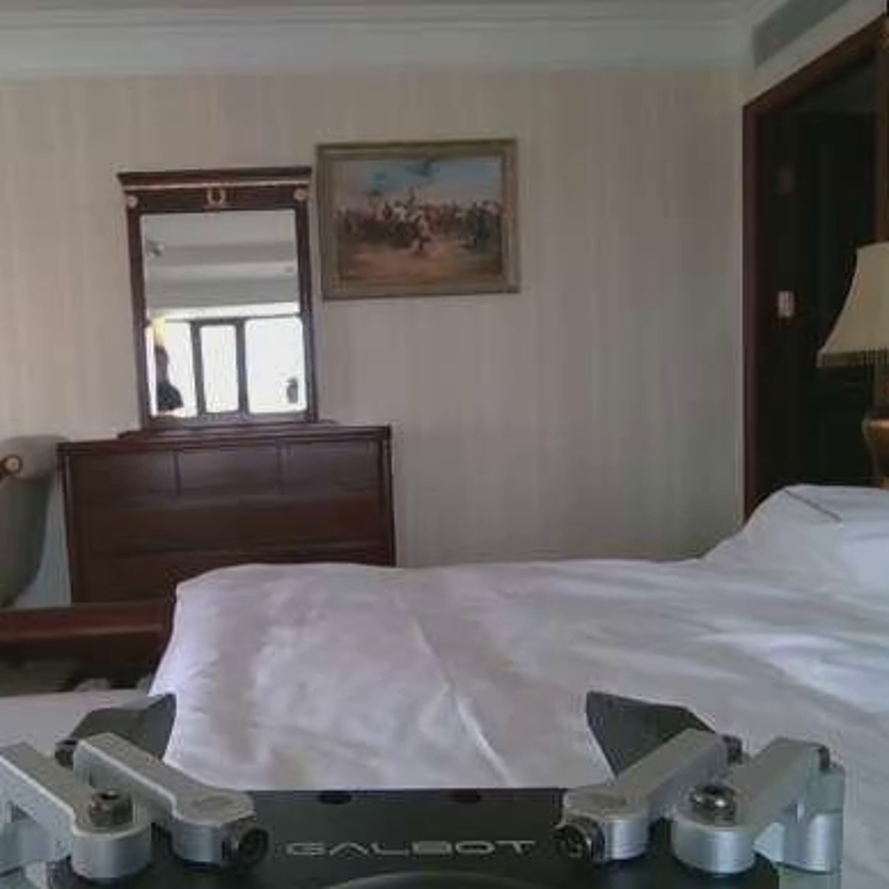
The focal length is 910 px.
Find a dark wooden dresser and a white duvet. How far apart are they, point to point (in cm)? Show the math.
Dark wooden dresser: at (163, 505), depth ≈ 317.4 cm
White duvet: at (321, 674), depth ≈ 105.2 cm
Difference in the image plane ≈ 61.7 cm
Depth difference = 317.4 − 105.2 = 212.2 cm
Distance = √(difference in the image plane² + depth difference²) = √(61.7² + 212.2²) = 221.0 cm
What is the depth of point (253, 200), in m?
3.502
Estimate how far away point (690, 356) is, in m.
3.760
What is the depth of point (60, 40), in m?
3.418
